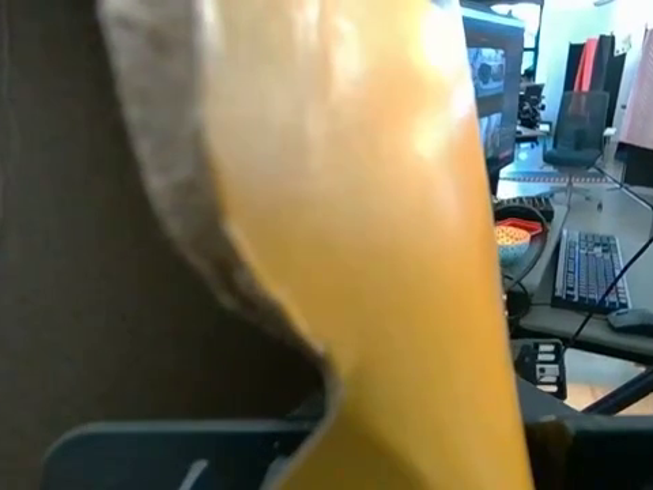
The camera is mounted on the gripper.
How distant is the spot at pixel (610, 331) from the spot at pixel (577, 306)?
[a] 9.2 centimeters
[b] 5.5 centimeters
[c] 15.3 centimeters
[a] 9.2 centimeters
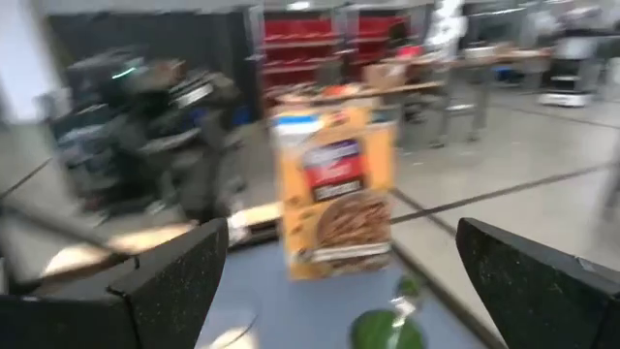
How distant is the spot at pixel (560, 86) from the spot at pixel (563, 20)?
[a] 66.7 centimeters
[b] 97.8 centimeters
[b] 97.8 centimeters
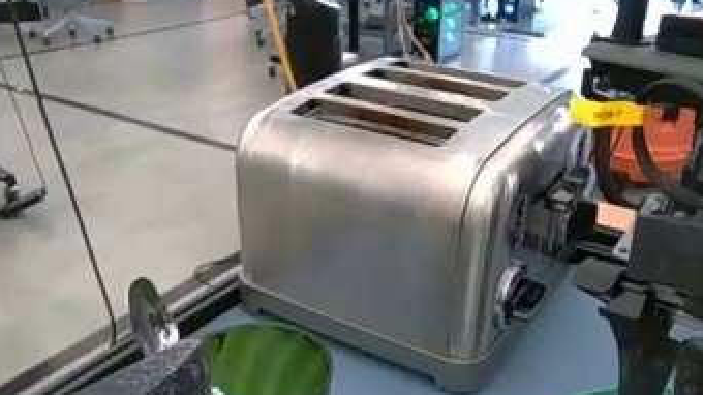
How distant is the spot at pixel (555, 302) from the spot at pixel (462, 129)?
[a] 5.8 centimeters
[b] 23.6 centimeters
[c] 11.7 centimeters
[b] 23.6 centimeters
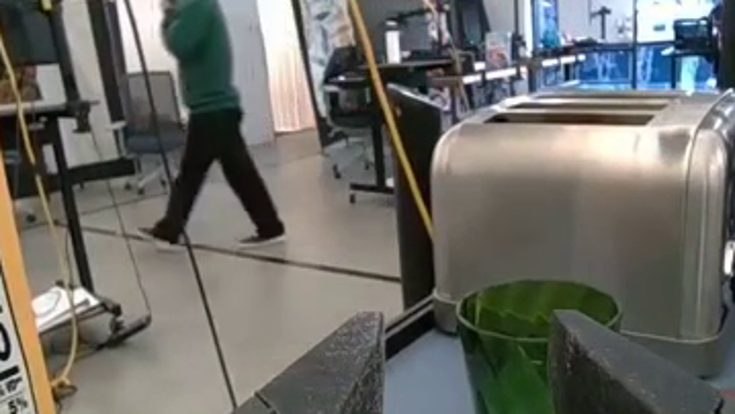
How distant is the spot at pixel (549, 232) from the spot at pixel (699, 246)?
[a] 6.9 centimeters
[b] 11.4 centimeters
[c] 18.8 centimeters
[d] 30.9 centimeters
[b] 11.4 centimeters
